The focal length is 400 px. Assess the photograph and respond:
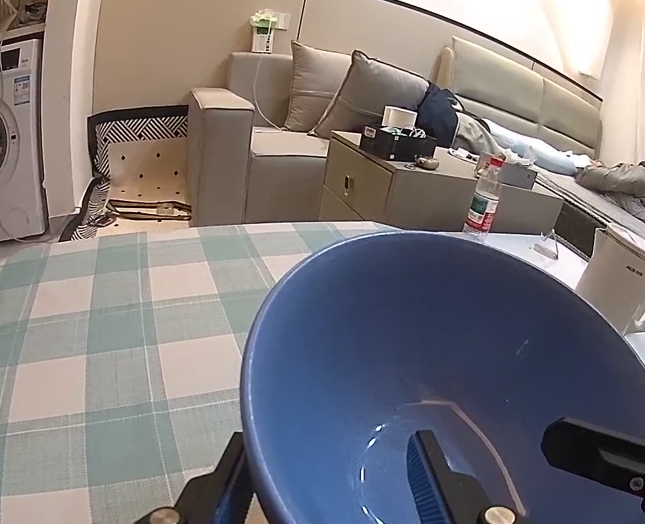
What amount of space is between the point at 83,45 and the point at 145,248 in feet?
5.118

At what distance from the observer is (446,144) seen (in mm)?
1702

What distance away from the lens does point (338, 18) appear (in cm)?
198.6

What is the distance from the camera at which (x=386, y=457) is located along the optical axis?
0.164 metres

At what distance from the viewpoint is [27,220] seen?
53.10 inches

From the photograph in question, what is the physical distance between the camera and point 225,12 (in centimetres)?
183.8

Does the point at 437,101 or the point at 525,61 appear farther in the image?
the point at 525,61

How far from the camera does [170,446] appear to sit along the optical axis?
262 mm

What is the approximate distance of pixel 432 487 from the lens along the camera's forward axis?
0.279ft

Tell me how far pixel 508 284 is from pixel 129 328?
345 millimetres

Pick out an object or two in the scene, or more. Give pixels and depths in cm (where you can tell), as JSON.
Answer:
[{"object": "grey sofa", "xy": [273, 119], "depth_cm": 201.3}, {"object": "white kettle", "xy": [629, 285], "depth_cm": 59.0}, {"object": "table", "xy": [78, 321], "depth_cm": 36.4}, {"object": "clear water bottle", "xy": [484, 200]}]

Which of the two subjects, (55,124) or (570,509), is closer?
(570,509)

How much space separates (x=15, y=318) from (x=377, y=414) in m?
0.406

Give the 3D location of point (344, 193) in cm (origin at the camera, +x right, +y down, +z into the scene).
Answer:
(6.6, -21.2, 122.1)

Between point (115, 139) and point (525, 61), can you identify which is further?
point (525, 61)

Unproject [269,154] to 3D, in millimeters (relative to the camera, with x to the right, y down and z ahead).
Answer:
(-198, -412, 1488)

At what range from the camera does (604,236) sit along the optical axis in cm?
63.2

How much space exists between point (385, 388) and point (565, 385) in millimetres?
100
